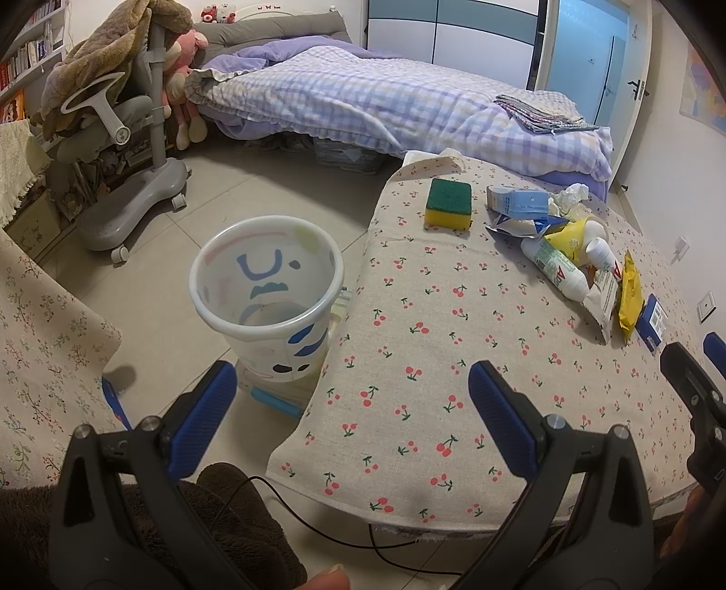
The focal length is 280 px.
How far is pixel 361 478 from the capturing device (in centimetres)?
16.6

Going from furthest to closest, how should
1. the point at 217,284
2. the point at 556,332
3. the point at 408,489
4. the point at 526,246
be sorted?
the point at 217,284
the point at 526,246
the point at 556,332
the point at 408,489

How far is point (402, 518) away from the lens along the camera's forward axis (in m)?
0.14

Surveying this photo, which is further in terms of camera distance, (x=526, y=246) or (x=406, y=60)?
(x=406, y=60)

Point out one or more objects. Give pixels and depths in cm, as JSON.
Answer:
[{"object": "table", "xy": [454, 341], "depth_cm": 23.6}, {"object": "white bin", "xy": [268, 291], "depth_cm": 46.2}, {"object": "bed", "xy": [386, 105], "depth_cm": 60.9}, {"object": "grey chair", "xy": [132, 182], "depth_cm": 88.9}]

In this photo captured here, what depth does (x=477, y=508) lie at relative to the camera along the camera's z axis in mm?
139

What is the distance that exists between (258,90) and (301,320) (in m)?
1.00

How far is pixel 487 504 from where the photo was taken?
0.14m

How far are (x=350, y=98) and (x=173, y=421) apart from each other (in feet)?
2.68

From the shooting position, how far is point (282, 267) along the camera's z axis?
1.421ft

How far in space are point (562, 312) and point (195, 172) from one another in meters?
1.44

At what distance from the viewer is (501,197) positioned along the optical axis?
1.029 ft

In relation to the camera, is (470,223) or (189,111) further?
(189,111)

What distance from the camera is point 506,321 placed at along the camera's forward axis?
0.25m

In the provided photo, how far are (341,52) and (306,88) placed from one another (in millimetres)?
692

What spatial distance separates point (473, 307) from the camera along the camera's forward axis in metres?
0.26

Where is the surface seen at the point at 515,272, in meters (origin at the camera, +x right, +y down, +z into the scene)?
(0.195, -0.016, 0.293)

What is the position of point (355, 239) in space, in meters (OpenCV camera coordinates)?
(0.010, -0.134, 0.804)
